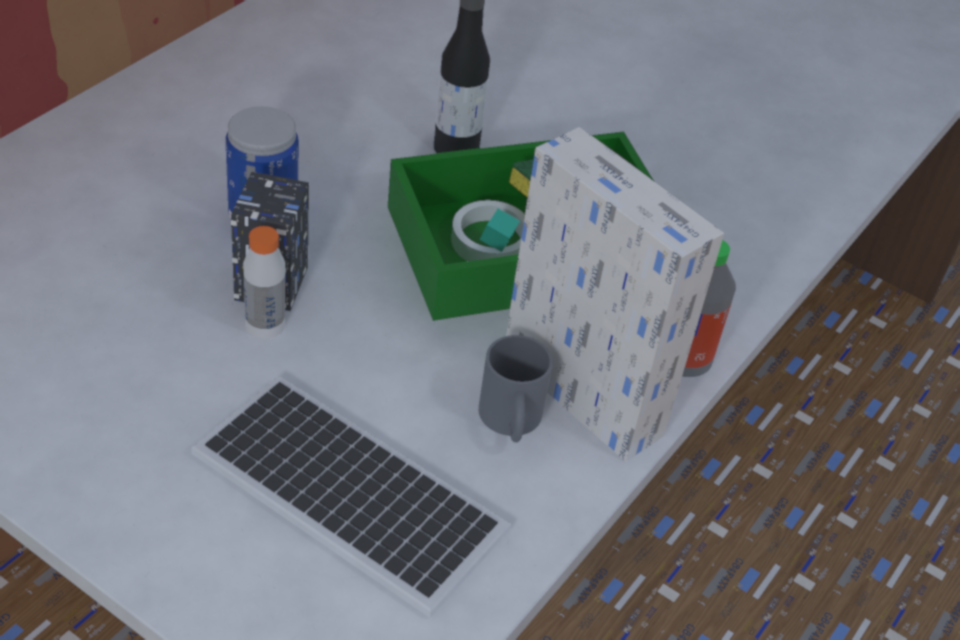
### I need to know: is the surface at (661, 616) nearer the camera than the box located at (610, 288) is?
Nope.

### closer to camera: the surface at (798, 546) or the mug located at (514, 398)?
The mug located at (514, 398).

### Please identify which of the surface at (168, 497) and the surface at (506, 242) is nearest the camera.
The surface at (168, 497).

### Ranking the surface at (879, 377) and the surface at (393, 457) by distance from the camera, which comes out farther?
The surface at (879, 377).

